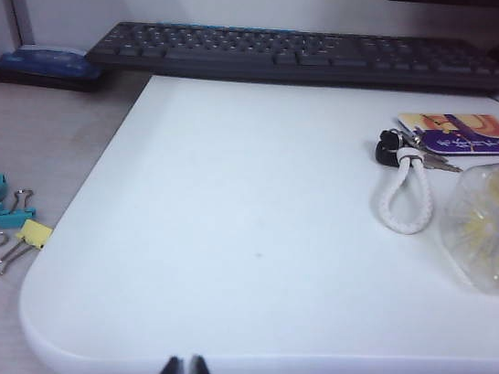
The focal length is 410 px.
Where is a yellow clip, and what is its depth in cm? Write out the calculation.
Pixel: (36, 233)
Opposite edges: (28, 244), (38, 223)
Size in pixels = √((38 - 28)² + (244 - 223)²) = 23 px
Actual size ≈ 1.7 cm
Distance = focal length × actual size / size in pixels = 410 × 1.7 / 23 = 30.3 cm
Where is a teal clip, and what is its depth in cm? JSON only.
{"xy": [12, 219], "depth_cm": 31.8}
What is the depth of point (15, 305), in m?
0.262
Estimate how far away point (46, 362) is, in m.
0.184
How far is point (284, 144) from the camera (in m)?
0.337
